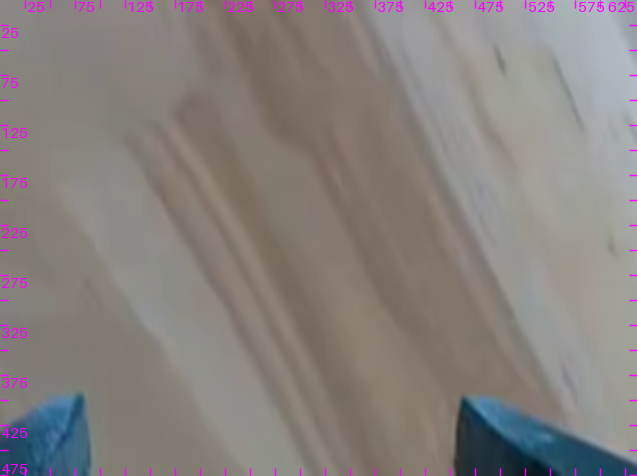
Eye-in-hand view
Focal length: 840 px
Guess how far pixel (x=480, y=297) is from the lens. approx. 8.2 in
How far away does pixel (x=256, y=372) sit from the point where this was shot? approx. 7.3 in
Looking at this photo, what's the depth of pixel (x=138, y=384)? approx. 6.8 in
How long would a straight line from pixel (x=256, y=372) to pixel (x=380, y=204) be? approx. 1.8 in
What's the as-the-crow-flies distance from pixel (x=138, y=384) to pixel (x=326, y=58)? approx. 3.2 in
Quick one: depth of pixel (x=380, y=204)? approx. 7.6 in
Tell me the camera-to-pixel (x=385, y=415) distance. approx. 7.9 in
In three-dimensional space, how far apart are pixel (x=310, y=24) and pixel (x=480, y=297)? approx. 3.0 in
